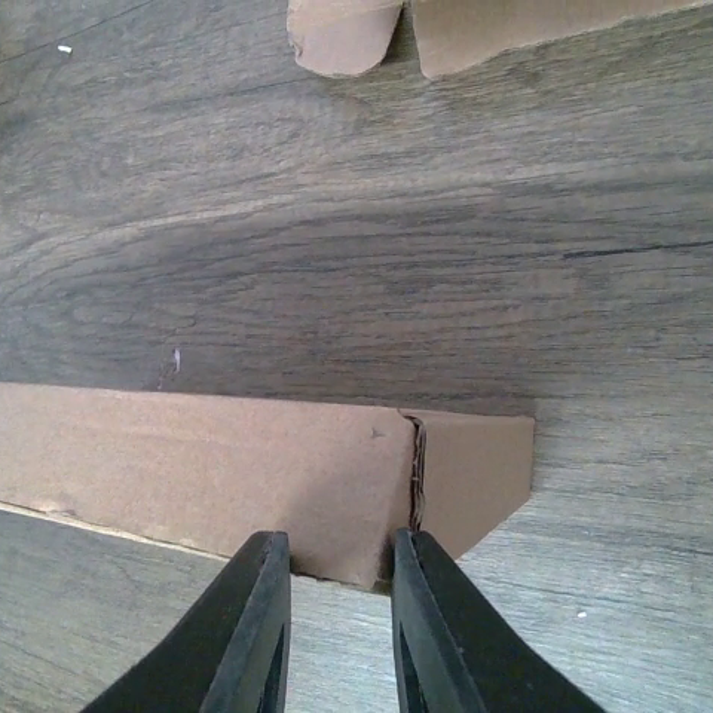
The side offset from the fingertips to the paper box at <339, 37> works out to 0.1 cm to the left.
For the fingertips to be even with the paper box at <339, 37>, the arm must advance 22.8 cm.
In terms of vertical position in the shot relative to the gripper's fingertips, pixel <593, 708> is further down.
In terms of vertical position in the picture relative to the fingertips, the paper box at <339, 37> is further up.
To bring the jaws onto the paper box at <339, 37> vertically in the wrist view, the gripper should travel 9.2 cm up.
